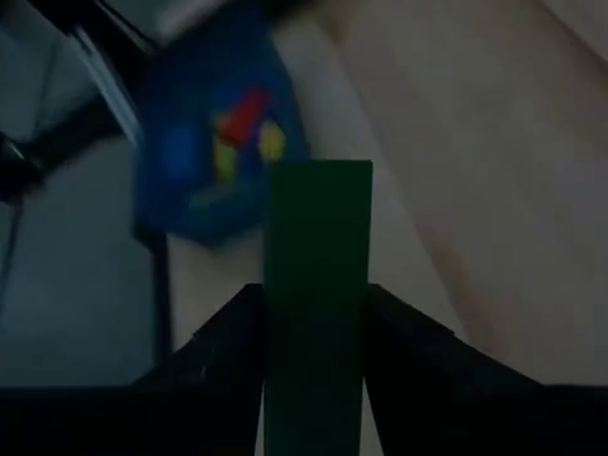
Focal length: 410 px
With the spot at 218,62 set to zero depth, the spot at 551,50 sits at -78 millimeters.
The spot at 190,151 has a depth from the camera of 332 millimeters.
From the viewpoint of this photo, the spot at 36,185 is 529 millimeters away.
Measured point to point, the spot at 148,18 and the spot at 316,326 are 615 millimeters apart.
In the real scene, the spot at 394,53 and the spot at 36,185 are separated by 481 millimeters, point to point.
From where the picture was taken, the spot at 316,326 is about 90 millimeters away.
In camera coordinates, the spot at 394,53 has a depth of 337 millimeters.
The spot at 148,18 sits 567 millimeters from the camera.
